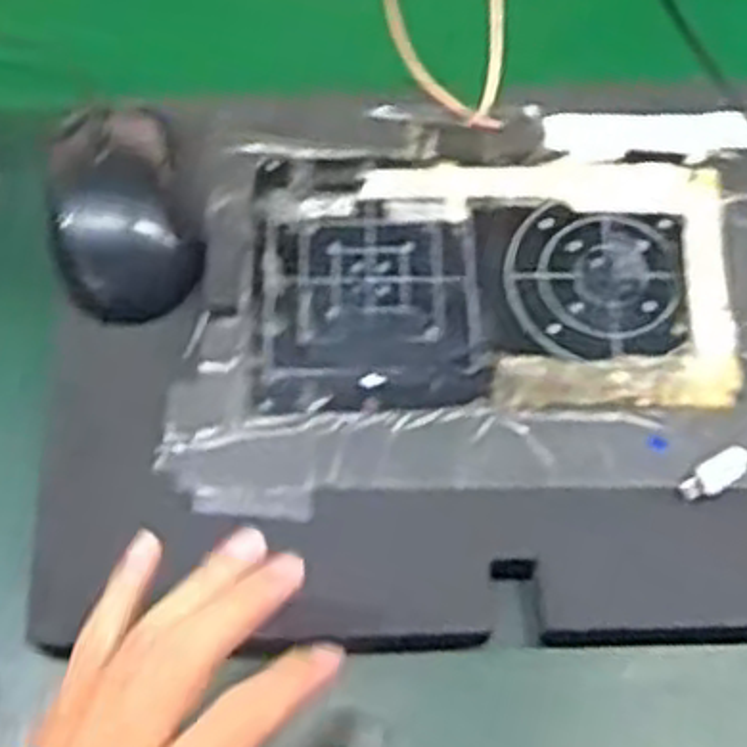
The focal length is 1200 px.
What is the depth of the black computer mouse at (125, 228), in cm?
53.1
